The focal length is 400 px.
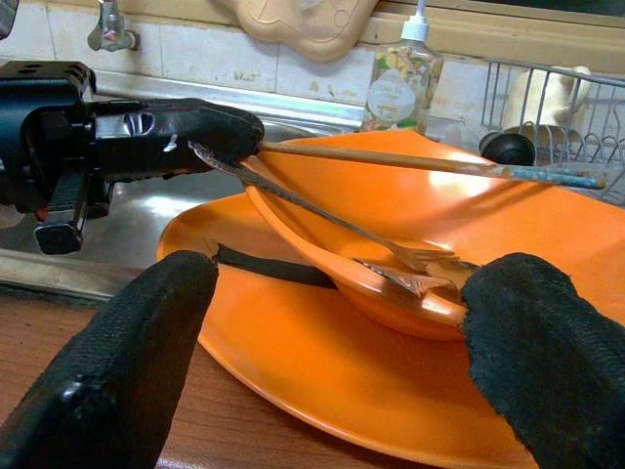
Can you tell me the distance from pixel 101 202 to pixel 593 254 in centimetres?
23.7

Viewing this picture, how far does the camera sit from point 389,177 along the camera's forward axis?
0.861 ft

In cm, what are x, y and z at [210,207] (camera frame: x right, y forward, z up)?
(-6.3, 24.5, 1.4)

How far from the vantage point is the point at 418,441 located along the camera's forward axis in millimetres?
127

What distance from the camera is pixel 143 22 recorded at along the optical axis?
61.0 centimetres

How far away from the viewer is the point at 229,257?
0.213 metres

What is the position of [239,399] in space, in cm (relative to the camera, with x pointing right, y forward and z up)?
(-2.8, 15.2, -6.6)

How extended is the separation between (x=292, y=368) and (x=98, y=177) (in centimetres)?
12.2

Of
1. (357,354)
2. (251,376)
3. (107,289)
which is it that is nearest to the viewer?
(251,376)

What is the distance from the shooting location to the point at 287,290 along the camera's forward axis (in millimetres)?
199

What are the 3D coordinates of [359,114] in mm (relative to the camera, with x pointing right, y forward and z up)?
(72, 587, 171)

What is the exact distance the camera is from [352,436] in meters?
0.125

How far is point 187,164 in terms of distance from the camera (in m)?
0.185

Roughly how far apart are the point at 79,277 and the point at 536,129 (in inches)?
18.67

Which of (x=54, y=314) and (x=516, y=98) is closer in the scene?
(x=54, y=314)

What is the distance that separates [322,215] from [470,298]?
11.9 cm

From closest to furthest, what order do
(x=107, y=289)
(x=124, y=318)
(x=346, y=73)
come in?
(x=124, y=318) < (x=107, y=289) < (x=346, y=73)

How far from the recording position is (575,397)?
0.207 feet

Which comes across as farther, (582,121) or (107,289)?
(582,121)

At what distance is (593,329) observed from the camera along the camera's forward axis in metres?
0.065

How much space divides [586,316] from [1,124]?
0.193 meters

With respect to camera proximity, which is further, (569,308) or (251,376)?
(251,376)

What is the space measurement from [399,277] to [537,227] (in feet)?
0.488
